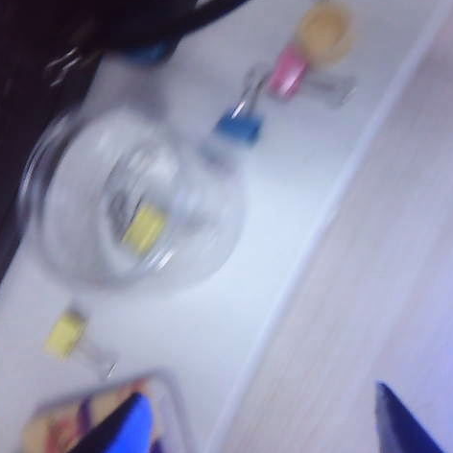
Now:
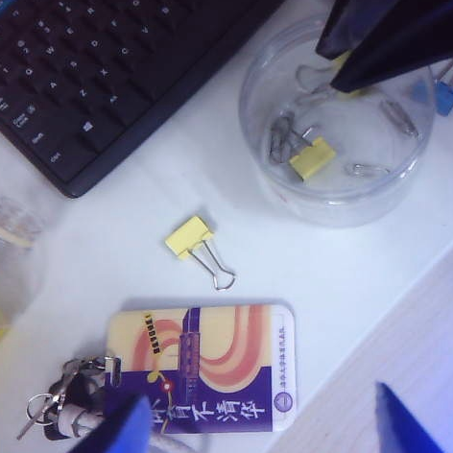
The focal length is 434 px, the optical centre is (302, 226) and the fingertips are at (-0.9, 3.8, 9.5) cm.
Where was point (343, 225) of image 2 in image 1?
[194, 279]
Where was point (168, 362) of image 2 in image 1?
out of view
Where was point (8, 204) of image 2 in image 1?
out of view
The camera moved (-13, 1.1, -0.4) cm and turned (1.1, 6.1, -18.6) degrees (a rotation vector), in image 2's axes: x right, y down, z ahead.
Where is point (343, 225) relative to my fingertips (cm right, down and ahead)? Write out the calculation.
In image 1: (194, 279)
Lens distortion: small
Without the rotation = (194, 279) rotated by (-1.1, -6.1, 18.6) degrees = (131, 243)
Shift in x = 131 - 343 = -212 px
Pixels from centre = 131 - 302 = -171 px
Depth = (focal length * move right - pixels from centre * move ahead) / shift = (434 * (-13) - (-171) * (-0.4)) / (-212) = (-5642 - 68.4) / (-212) = -5710.4 / (-212) = 26.9 cm
Right of the camera = (x - centre x) * depth / focal length = (343 - 302) * 26.9 / 434 = 2.5 cm
Down from the camera = (y - centre y) * depth / focal length = (225 - 226) * 26.9 / 434 = -0.1 cm
Offset = (right, down, depth) - fingertips = (2.5, -0.1, 26.9) - (-0.9, 3.8, 9.5) = (3.4, -3.9, 17.4) cm
Would the fingertips close on that exact spot? no
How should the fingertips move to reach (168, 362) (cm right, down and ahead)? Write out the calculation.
In image 1: out of view, so can't triangulate
Depth ≈ 25.4 cm
Right of the camera = (x - centre x) * depth / focal length = (168 - 302) * 25.4 / 434 = -7.8 cm
Down from the camera = (y - centre y) * depth / focal length = (362 - 226) * 25.4 / 434 = 8.0 cm
Offset = (right, down, depth) - fingertips = (-7.8, 8.0, 25.4) - (-0.9, 3.8, 9.5) = (-6.9, 4.2, 15.9) cm
Would the fingertips close on that exact spot? no
